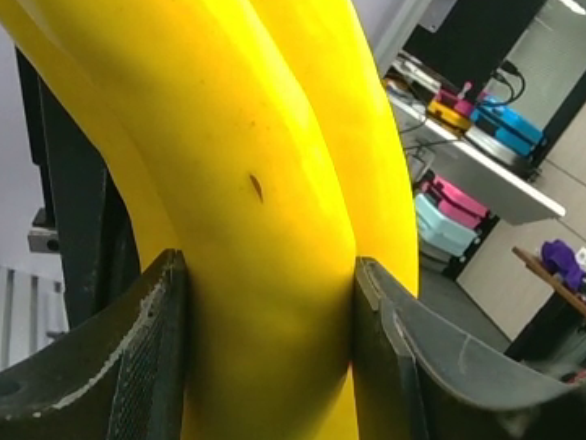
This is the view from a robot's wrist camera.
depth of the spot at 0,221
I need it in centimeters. I'd estimate 73.4 cm.
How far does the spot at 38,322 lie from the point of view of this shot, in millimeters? It's 731 mm away.
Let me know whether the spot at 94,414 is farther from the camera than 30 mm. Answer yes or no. yes
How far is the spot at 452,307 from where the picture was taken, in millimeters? Estimated at 3911 mm.
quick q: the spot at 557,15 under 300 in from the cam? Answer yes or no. yes
